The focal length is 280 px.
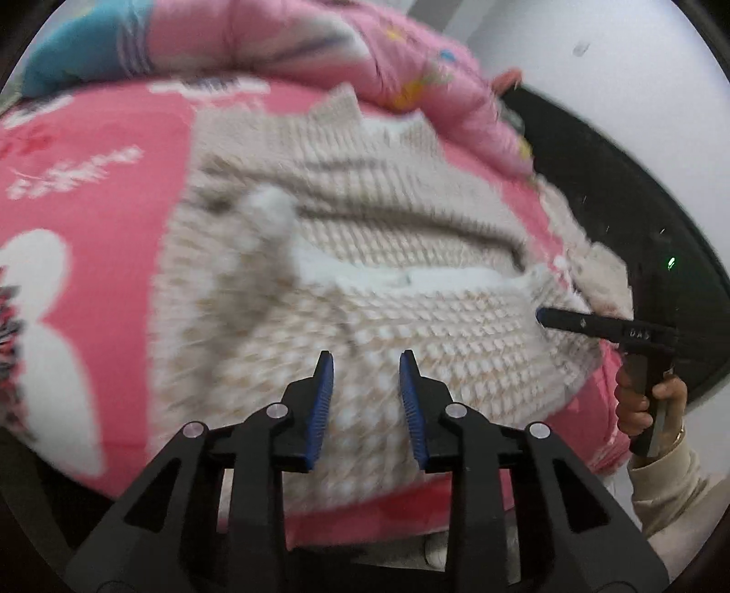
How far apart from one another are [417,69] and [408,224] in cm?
57.5

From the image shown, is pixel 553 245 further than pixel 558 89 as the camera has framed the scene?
No

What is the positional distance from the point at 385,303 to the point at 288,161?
0.145 metres

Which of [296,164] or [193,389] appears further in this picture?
[296,164]

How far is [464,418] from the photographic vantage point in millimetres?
76

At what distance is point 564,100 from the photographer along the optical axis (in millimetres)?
910

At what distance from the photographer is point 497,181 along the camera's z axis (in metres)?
0.649

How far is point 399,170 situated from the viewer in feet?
0.856

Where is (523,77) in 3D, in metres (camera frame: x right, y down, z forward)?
(0.985, -1.341, 1.171)

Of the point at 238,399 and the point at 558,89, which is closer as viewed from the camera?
the point at 238,399

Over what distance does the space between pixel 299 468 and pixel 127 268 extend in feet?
0.541

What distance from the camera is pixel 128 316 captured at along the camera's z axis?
12.0cm

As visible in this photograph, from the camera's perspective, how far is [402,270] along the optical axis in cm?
21.3

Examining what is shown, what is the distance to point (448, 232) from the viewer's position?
0.263m

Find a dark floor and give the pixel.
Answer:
[616, 183]

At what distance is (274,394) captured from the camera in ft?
0.386

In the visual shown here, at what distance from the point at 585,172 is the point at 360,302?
1115 mm

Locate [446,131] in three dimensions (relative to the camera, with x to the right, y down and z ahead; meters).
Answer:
(0.235, -0.470, 0.707)
